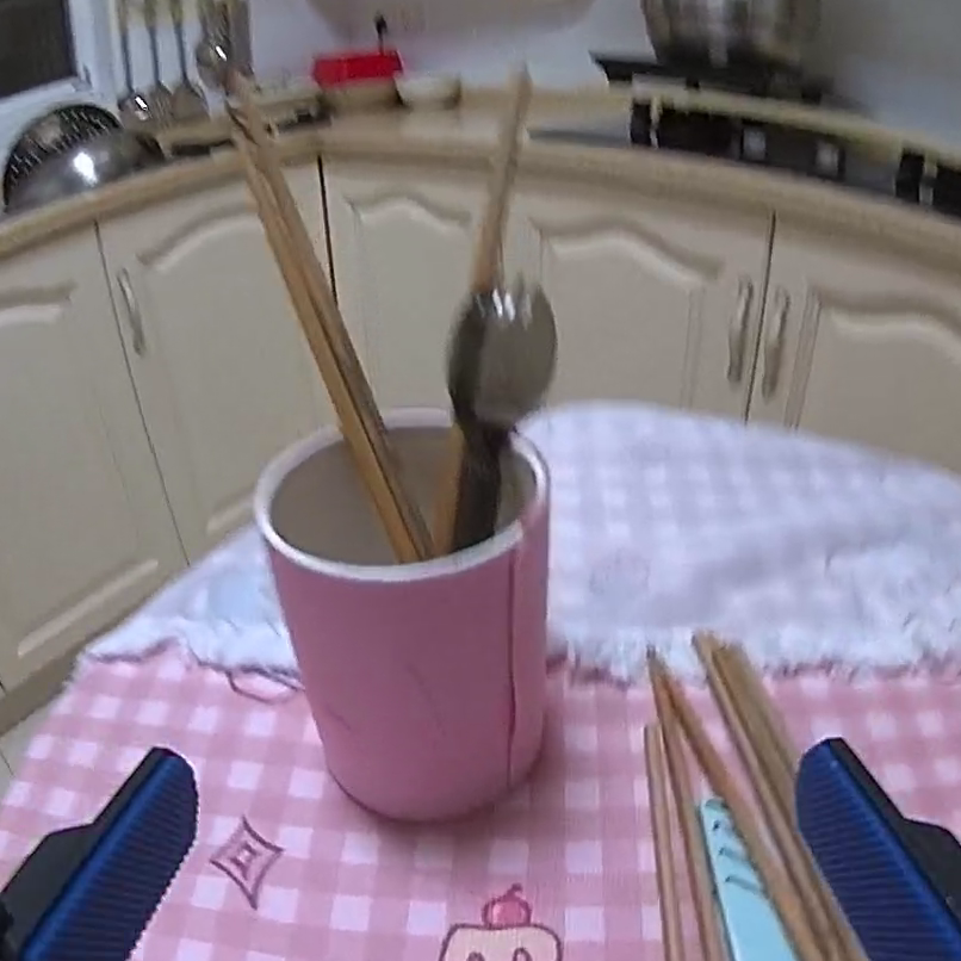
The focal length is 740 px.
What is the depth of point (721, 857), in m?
0.215
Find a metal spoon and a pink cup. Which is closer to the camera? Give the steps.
Metal spoon: pixel (502, 352), depth ~ 21.3 cm
Pink cup: pixel (423, 664), depth ~ 18.7 cm
Depths: 18.7 < 21.3
Closer to the camera: pink cup
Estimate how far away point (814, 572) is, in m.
0.325
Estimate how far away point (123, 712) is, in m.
0.270
